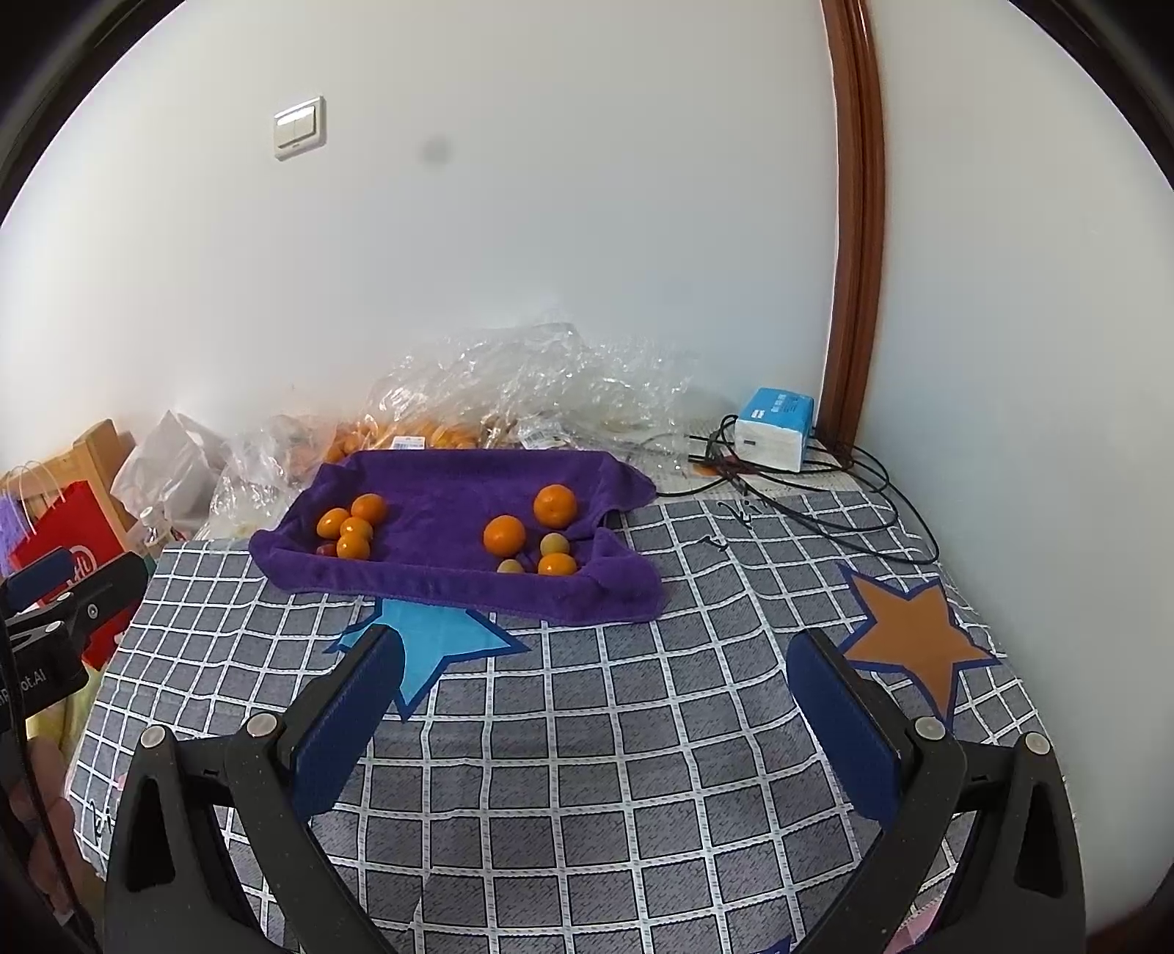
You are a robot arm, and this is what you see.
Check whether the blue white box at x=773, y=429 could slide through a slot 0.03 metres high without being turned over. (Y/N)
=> N.
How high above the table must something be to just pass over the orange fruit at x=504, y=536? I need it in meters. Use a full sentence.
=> Measured up from the table, the highest point of the orange fruit at x=504, y=536 is at 0.034 metres.
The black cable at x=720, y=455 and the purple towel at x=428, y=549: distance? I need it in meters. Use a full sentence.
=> The distance from the black cable at x=720, y=455 to the purple towel at x=428, y=549 is 0.348 metres.
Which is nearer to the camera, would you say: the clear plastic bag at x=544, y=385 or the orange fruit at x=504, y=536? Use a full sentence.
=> Between the clear plastic bag at x=544, y=385 and the orange fruit at x=504, y=536, the one closer to the camera is the orange fruit.
